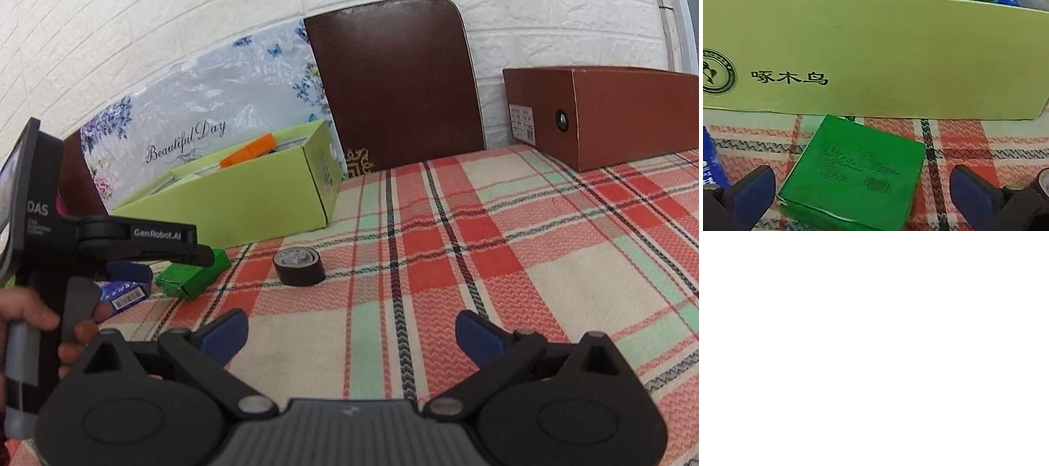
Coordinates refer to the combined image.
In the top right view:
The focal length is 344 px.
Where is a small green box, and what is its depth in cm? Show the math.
Pixel: (855, 183)
Opposite edges: (796, 162), (913, 199)
Size in the image = √((913 − 796)² + (199 − 162)²) = 123 px
True size ≈ 6.1 cm
Depth = focal length × true size / size in the image = 344 × 6.1 / 123 = 17.1 cm
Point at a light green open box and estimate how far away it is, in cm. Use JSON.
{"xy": [857, 69], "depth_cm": 19.7}
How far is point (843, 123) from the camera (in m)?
0.19
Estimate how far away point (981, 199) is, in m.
0.11
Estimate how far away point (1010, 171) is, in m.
0.20
